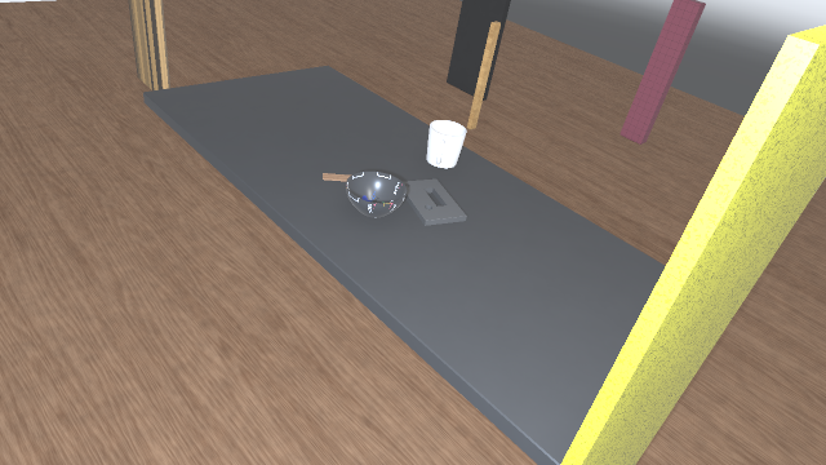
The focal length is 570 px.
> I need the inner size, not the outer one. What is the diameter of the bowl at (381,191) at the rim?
11 cm
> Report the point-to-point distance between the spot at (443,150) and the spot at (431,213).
21 cm
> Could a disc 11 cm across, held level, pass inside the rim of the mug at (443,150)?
No
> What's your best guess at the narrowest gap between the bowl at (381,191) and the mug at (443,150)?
15 cm
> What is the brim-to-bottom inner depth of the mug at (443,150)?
7 cm
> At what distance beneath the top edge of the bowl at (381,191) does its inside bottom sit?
5 cm
